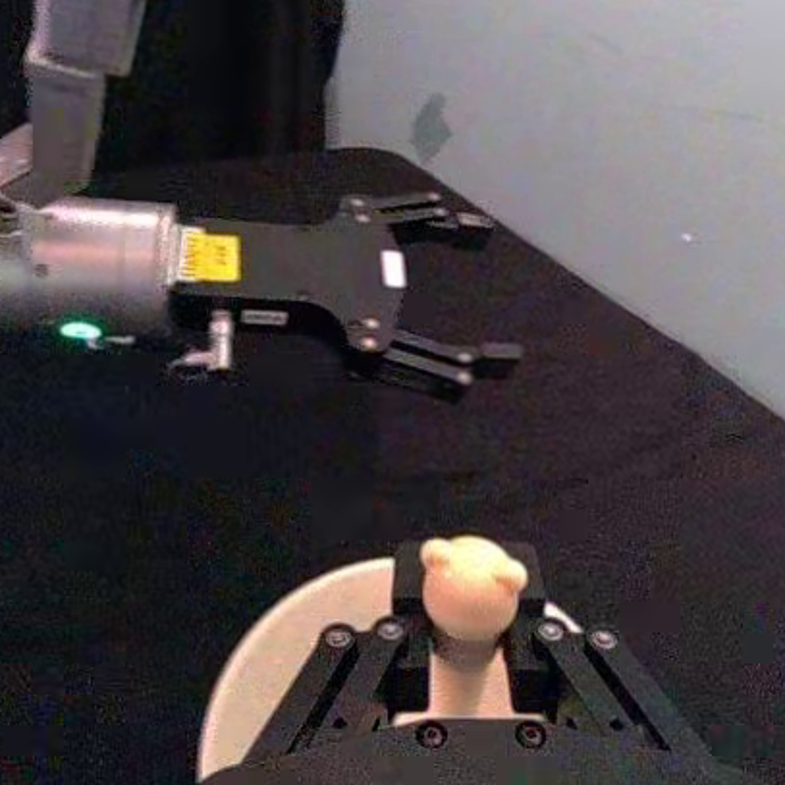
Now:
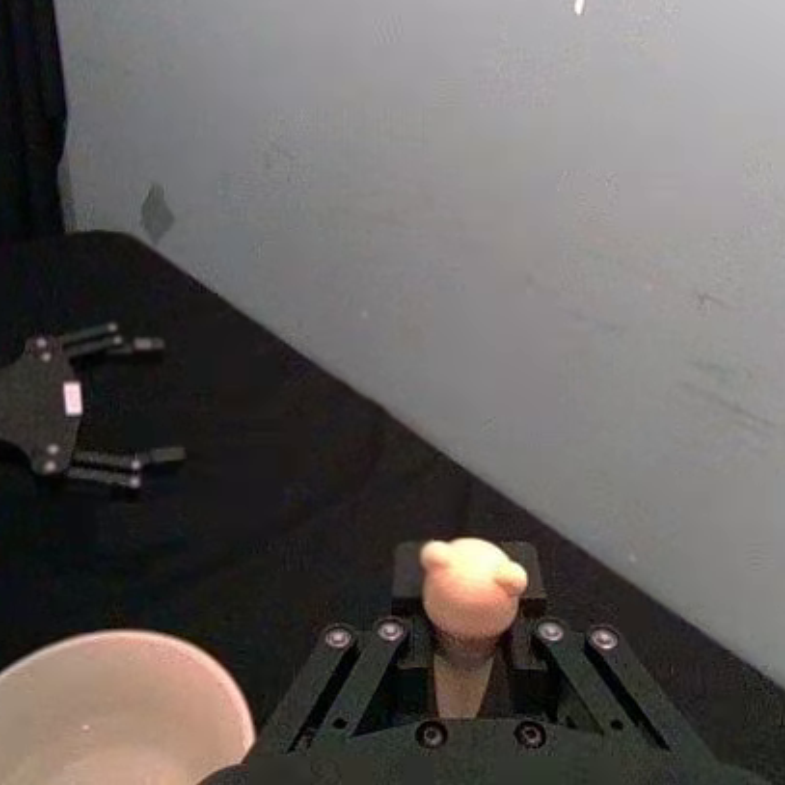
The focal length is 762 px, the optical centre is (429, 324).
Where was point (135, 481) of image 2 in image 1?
[464, 376]
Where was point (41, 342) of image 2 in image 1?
[357, 202]
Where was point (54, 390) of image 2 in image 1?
[372, 258]
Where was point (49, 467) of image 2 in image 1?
[367, 344]
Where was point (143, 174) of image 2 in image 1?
[420, 85]
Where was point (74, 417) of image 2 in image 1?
[394, 291]
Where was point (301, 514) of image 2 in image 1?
[613, 460]
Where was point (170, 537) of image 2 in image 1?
[462, 463]
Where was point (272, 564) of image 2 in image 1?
[585, 514]
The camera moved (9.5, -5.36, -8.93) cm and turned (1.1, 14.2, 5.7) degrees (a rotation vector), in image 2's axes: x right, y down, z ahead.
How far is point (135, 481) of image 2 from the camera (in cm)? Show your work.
Match in image 1: (464, 376)
Lens distortion: small
With the camera's turn undone = (464, 376) rotated by (-1.1, -14.2, -5.7) degrees = (279, 398)
Disparity in x = 279 − 135 = 144 px
Pixels from centre = 279 − 429 = -150 px
Depth = (focal length × move right − pixels from centre × move ahead) / disparity = (762 × 9.5 − (-150) × (-8.93)) / 144 = (7239 − 1339.5) / 144 = 5899.5 / 144 = 41.0 cm
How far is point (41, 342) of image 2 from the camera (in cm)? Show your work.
Match in image 1: (357, 202)
Lens distortion: small
With the camera's turn undone = (357, 202) rotated by (-1.1, -14.2, -5.7) degrees = (146, 228)
Disparity in y = 228 − 342 = -114 px
Pixels from centre = 228 − 324 = -96 px
Depth = (focal length × move down − pixels from centre × move ahead) / disparity = (762 × (-5.36) − (-96) × (-8.93)) / (-114) = (-4084.32 − 857.28) / (-114) = -4941.6 / (-114) = 43.3 cm
